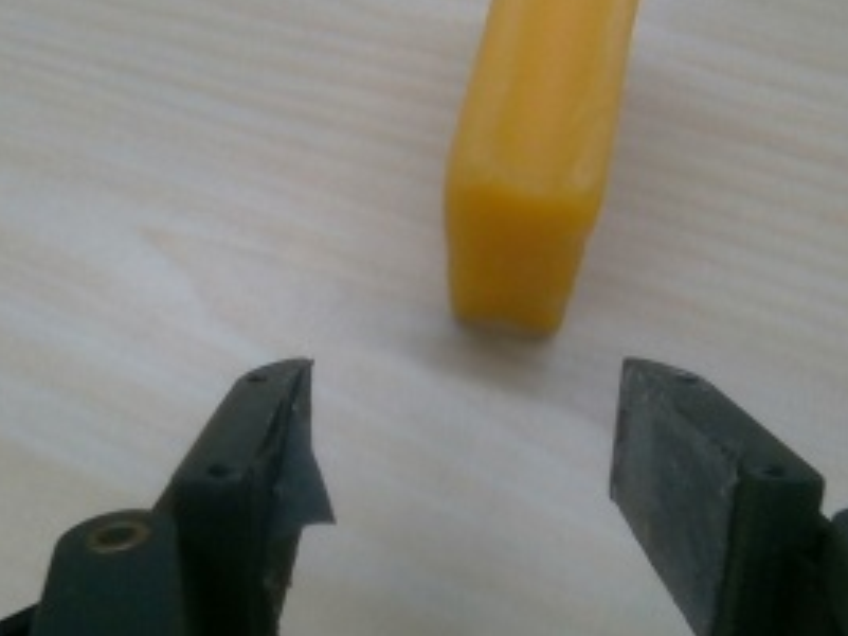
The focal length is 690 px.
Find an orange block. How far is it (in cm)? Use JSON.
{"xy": [541, 138], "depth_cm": 13.6}
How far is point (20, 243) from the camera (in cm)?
20.3
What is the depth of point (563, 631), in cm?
16.3
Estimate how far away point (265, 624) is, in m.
0.075
